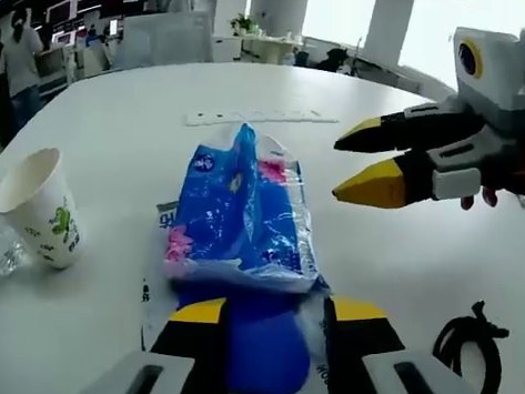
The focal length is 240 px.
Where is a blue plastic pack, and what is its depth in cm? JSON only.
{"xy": [241, 232], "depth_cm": 13.9}
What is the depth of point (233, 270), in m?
0.124
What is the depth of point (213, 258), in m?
0.129
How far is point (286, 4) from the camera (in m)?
3.591
